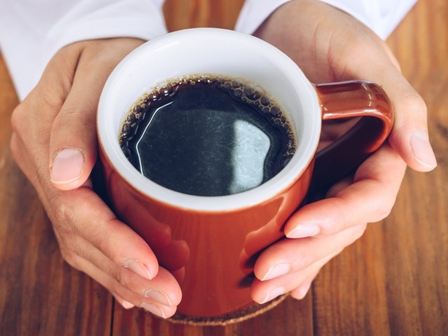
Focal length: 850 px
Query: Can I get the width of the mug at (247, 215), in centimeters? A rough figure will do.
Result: roughly 9 cm
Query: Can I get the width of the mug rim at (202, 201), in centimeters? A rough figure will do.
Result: roughly 9 cm
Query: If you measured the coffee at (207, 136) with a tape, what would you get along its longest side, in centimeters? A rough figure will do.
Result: roughly 7 cm
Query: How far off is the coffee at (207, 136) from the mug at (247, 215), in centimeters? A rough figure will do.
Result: roughly 6 cm
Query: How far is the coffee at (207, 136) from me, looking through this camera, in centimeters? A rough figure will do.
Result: roughly 36 cm
